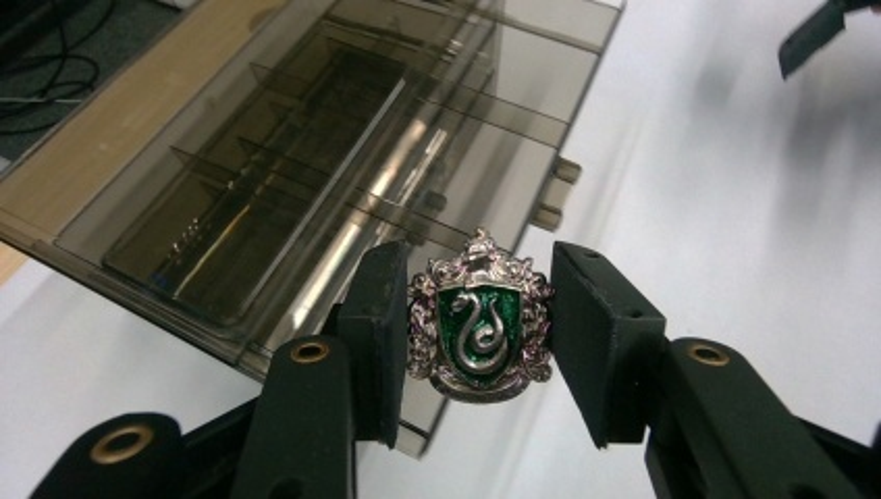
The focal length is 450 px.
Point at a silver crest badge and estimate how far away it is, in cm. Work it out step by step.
Location: (478, 294)
Edges: (410, 316), (547, 316)
Apparent size = 547 - 410 = 137 px
True size ~ 2.8 cm
Depth = focal length * true size / apparent size = 450 * 2.8 / 137 = 9.2 cm
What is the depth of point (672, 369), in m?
0.067
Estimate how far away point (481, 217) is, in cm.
29.0
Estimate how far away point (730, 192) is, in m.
0.291
